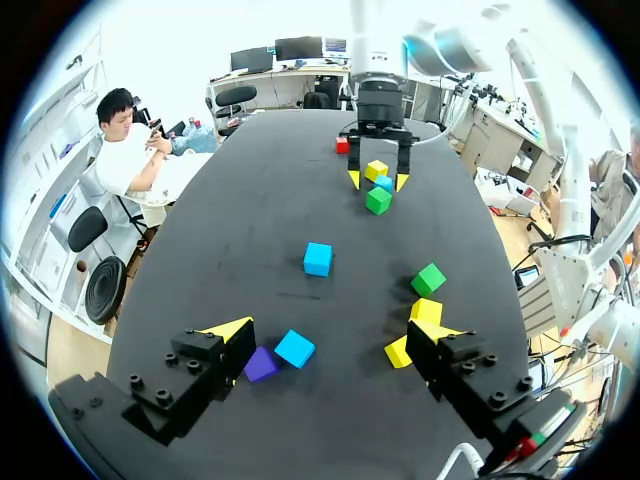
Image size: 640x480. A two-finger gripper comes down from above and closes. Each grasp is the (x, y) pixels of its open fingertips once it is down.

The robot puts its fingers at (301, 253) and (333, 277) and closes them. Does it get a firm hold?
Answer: Yes

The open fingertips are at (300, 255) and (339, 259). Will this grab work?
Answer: Yes

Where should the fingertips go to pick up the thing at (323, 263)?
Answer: [[299, 260], [338, 266]]

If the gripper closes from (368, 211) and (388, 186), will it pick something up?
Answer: No

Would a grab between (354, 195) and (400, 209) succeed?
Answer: Yes

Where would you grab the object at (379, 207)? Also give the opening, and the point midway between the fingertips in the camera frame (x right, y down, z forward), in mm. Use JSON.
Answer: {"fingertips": [[360, 190], [400, 210]], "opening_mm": 79, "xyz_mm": [87, -77, 353]}

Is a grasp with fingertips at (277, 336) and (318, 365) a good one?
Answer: Yes

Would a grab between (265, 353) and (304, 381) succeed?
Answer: No

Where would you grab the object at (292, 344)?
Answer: [[278, 337], [317, 364]]

